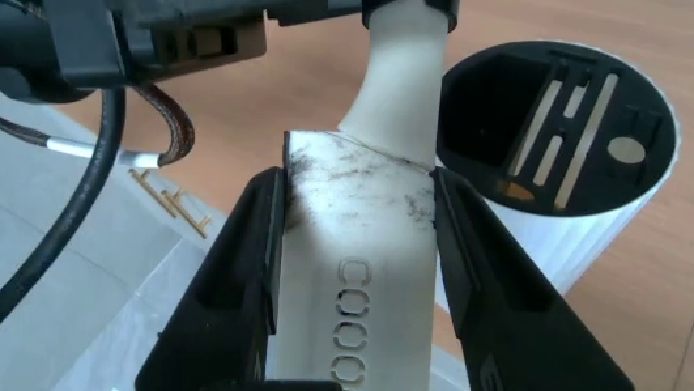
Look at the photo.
Depth to the surface at 182,94, please.
1. 37.7 in 2. 18.3 in 3. 54.1 in 4. 26.2 in
=> 4
Find the distance between the surface at 462,76 and the camera.
1. 11.3 in 2. 5.8 in
=> 1
distance from camera to the surface at 314,30?
1. 27.9 in 2. 14.0 in
=> 1
How far away does the surface at 579,5 sit from the point where this was shot?
1. 25.3 in 2. 6.8 in 3. 3.6 in 4. 13.1 in
=> 1
the depth at the surface at 267,126?
1. 23.5 in 2. 49.9 in
=> 1
closer one? the surface at 337,141 / the surface at 273,89
1. the surface at 337,141 2. the surface at 273,89
=> 1
The surface at 314,30 and the surface at 182,94: distance?
1. 5.3 in 2. 17.1 in 3. 9.5 in 4. 30.8 in
=> 3
